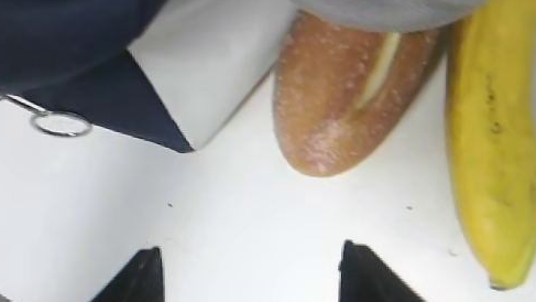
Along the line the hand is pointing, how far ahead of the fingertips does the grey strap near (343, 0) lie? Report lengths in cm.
Approximately 8.5 cm.
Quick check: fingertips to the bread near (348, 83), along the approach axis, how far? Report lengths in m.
Approximately 0.116 m.
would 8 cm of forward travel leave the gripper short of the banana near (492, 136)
Yes.
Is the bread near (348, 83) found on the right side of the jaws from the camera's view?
Yes.
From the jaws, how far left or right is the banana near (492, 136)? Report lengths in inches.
Right: 3.9 in.
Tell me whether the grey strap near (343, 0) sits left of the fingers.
No.
